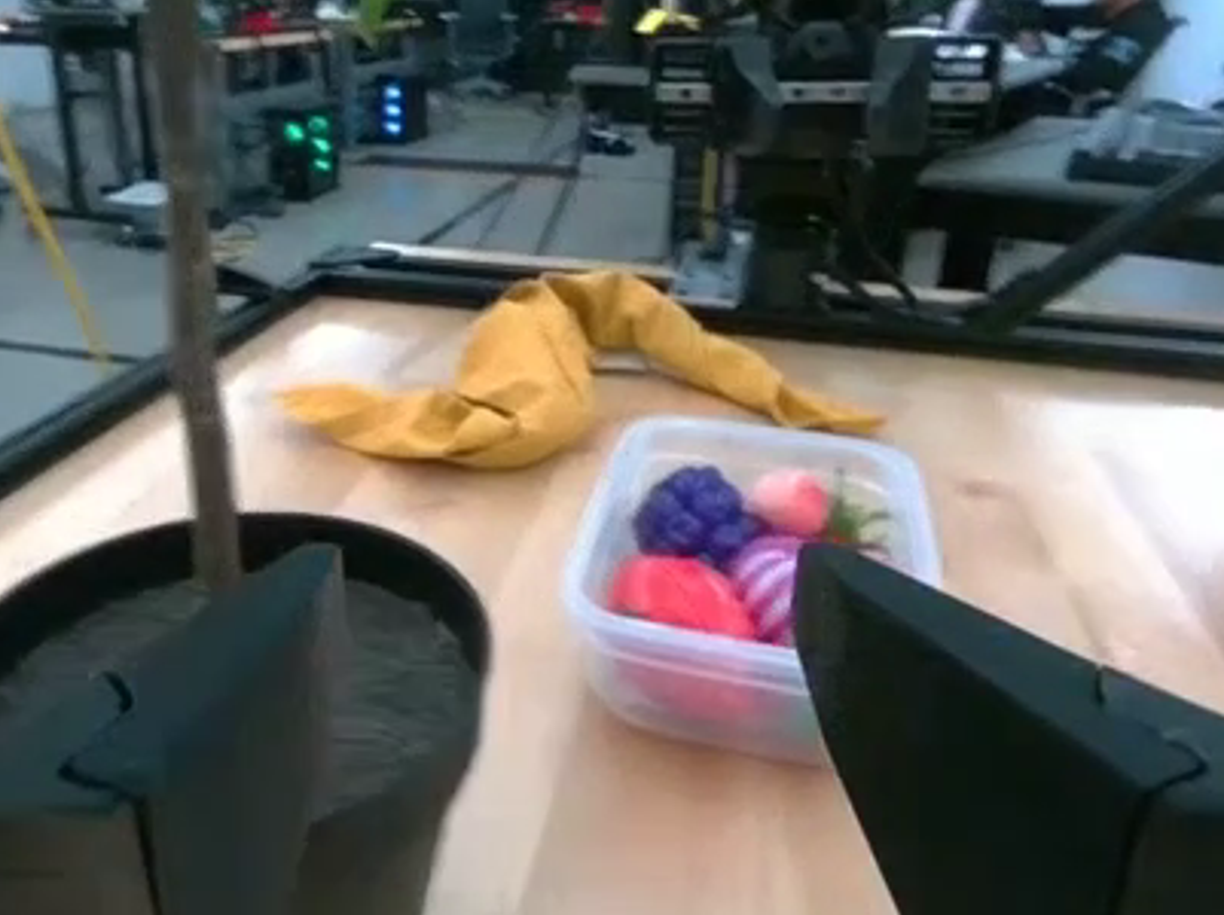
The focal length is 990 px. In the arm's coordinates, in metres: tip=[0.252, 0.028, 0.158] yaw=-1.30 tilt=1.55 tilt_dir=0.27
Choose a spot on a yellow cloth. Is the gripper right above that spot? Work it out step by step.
Yellow cloth: pixel (511, 416)
Spot straight below the gripper: below the image
Gap right in the image ≈ 0.003 m
Gap up in the image ≈ 0.398 m
Image right, in the arm's axes = (cos(yaw), sin(yaw)) = (cos(-1.30), sin(-1.30)) = (0.267, -0.964)
Image up, in the arm's axes = (-sin(yaw), cos(yaw)) = (0.964, 0.267)
Move = gap right × image right + gap up × image up = 0.003 × (0.267, -0.964) + 0.398 × (0.964, 0.267) = (0.384, 0.103) m
New position = tip + move = (0.252, 0.028) + (0.384, 0.103) = (0.636, 0.131) m
Distance to move = √(0.384² + 0.103²) = 0.398 m
Lined up (within 0.02 m)? 0.398 ≥ 0.02, so no
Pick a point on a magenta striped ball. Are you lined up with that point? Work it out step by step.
Magenta striped ball: pixel (767, 562)
Spot straight below the gripper: below the image
Gap right in the image ≈ 0.090 m
Gap up in the image ≈ 0.213 m
Image right, in the arm's axes = (cos(yaw), sin(yaw)) = (cos(-1.30), sin(-1.30)) = (0.267, -0.964)
Image up, in the arm's axes = (-sin(yaw), cos(yaw)) = (0.964, 0.267)
Move = gap right × image right + gap up × image up = 0.090 × (0.267, -0.964) + 0.213 × (0.964, 0.267) = (0.229, -0.030) m
New position = tip + move = (0.252, 0.028) + (0.229, -0.030) = (0.481, -0.002) m
Distance to move = √(0.229² + (-0.030)²) = 0.231 m
Lined up (within 0.02 m)? 0.231 ≥ 0.02, so no
